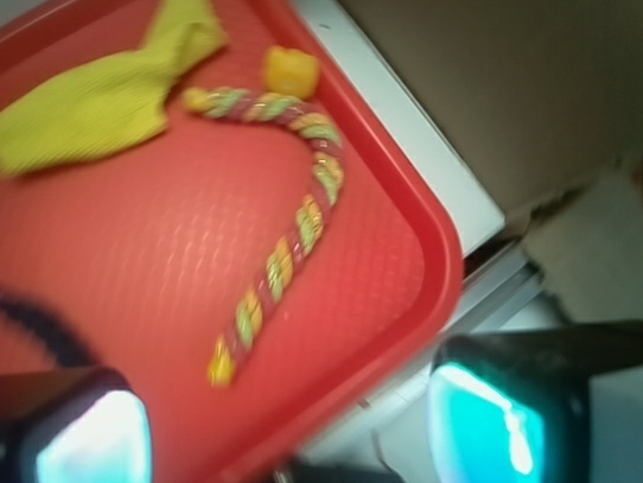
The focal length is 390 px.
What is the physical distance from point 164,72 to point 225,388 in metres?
0.19

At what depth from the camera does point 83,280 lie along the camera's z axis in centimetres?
20.8

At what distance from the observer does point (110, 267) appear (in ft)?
0.70

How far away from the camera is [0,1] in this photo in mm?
218

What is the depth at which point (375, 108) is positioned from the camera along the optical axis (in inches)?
10.39

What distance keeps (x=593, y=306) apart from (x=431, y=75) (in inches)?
7.14

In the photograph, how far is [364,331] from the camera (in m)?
0.23

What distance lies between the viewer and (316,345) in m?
0.22

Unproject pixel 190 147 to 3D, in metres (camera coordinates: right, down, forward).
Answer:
(-0.080, -0.058, 0.236)

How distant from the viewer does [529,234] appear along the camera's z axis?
254mm

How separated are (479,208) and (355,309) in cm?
10.8

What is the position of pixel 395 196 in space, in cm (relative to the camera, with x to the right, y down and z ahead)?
(4.6, -2.8, 24.6)

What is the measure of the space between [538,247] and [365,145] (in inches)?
5.00

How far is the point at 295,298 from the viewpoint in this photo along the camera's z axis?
226mm
